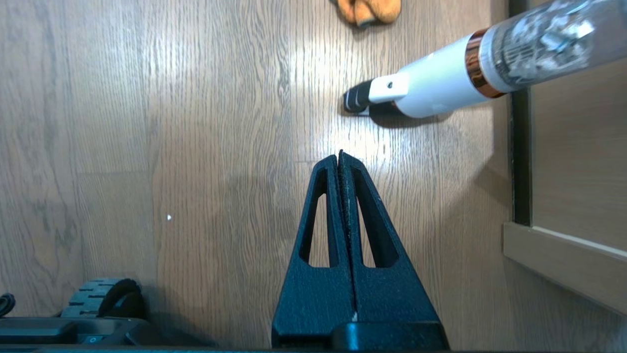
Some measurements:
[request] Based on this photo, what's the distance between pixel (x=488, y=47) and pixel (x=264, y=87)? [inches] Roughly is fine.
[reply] 14 inches.
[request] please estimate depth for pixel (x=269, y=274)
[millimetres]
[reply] 565 millimetres.
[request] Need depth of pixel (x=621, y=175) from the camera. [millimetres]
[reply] 373 millimetres.
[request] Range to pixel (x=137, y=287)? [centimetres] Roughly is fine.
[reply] 54 centimetres.
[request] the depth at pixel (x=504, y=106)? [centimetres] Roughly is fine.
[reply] 56 centimetres.
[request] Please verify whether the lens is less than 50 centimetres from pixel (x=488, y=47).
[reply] Yes.
